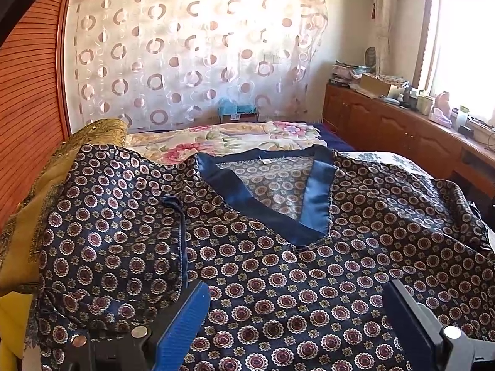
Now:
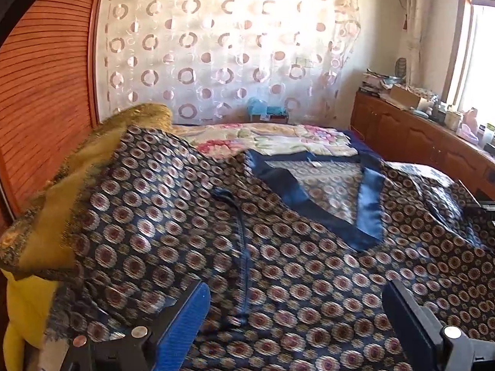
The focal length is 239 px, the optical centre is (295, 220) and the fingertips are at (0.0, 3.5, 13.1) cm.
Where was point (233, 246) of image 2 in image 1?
[172, 250]
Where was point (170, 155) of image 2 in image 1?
[121, 168]
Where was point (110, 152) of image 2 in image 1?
[66, 172]
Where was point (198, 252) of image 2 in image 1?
[140, 257]
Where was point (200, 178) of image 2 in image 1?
[150, 187]
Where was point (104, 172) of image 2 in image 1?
[60, 192]
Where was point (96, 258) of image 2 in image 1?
[54, 271]
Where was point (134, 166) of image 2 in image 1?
[84, 184]
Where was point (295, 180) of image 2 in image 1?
[239, 180]
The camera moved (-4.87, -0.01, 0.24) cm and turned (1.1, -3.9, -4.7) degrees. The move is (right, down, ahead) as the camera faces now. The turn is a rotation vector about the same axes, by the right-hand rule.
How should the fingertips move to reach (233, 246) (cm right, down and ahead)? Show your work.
Same point in image 1: (172, 250)
Lens distortion: too large to triangulate
Estimated depth ≈ 20.8 cm
Right of the camera = (x - centre x) × depth / focal length = (233 - 295) × 20.8 / 239 = -5.4 cm
Down from the camera = (y - centre y) × depth / focal length = (246 - 220) × 20.8 / 239 = 2.3 cm
From the fingertips = (right, down, depth) - fingertips = (-5.4, 2.3, 20.8) - (0.0, 3.5, 13.1) = (-5.4, -1.2, 7.7) cm
Between the fingers? no
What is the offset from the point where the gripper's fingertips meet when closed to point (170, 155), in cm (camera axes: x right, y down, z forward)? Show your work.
Same point in image 1: (121, 168)
Lens distortion: too large to triangulate
Estimated depth ≈ 25.0 cm
Right of the camera ≈ -14.9 cm
Down from the camera ≈ -7.8 cm
From the fingertips = (right, down, depth) - fingertips = (-14.9, -7.8, 25.0) - (0.0, 3.5, 13.1) = (-14.9, -11.3, 11.9) cm
Between the fingers? no
